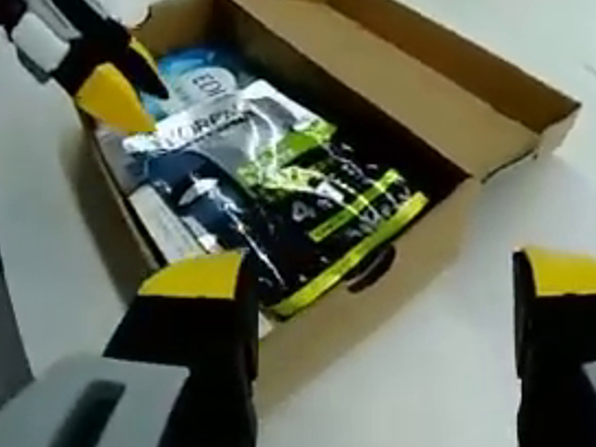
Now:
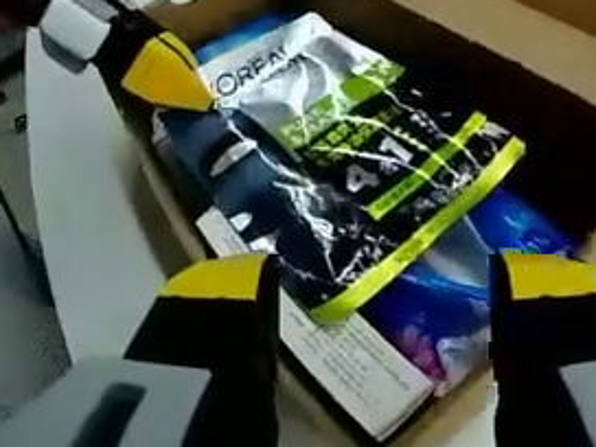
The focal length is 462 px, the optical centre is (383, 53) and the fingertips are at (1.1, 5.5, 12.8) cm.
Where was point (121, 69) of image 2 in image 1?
[75, 85]
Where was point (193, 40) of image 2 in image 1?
[138, 60]
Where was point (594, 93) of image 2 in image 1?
[436, 136]
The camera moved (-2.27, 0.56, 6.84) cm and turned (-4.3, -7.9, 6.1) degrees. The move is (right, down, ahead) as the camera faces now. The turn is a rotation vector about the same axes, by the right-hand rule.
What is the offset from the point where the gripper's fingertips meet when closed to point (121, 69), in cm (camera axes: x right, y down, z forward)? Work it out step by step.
In image 1: (75, 85)
Lens distortion: too large to triangulate
Depth ≈ 19.4 cm
Right of the camera ≈ -12.4 cm
Down from the camera ≈ 0.7 cm
From the fingertips = (right, down, depth) − fingertips = (-12.4, 0.7, 19.4) − (1.1, 5.5, 12.8) = (-13.5, -4.8, 6.6) cm
Is that point where the fingertips would close? no
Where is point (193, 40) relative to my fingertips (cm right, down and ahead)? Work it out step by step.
In image 1: (138, 60)
Lens distortion: too large to triangulate
Depth ≈ 31.3 cm
Right of the camera ≈ -13.7 cm
Down from the camera ≈ -0.9 cm
From the fingertips = (right, down, depth) − fingertips = (-13.7, -0.9, 31.3) − (1.1, 5.5, 12.8) = (-14.8, -6.4, 18.5) cm
Is that point where the fingertips would close? no
